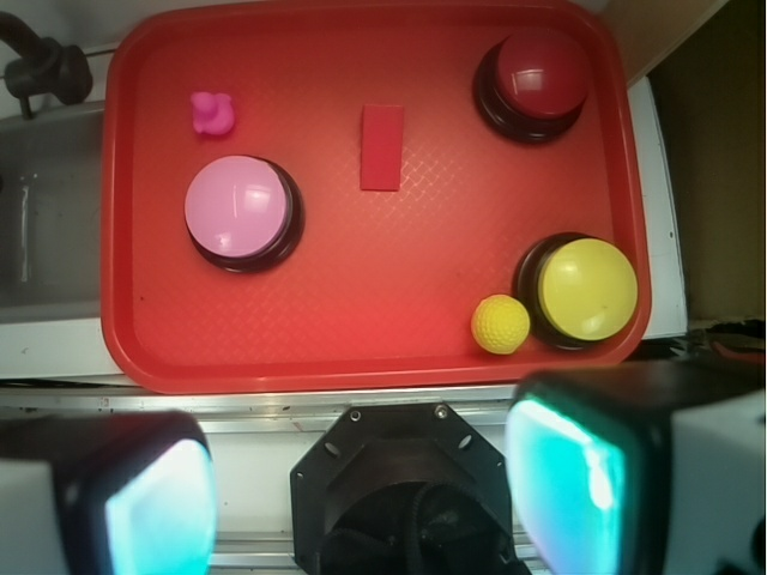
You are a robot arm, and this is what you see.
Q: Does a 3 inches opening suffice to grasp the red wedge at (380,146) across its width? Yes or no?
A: Yes
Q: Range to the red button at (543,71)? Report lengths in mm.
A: The red button at (543,71) sits about 266 millimeters away.
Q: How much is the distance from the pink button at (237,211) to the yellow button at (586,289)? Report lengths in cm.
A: Roughly 23.6 centimeters in a straight line.
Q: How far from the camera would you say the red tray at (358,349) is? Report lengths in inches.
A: Approximately 11.4 inches.
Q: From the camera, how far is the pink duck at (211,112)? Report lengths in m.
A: About 0.282 meters.
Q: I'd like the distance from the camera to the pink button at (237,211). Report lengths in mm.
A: The depth is 259 millimeters.
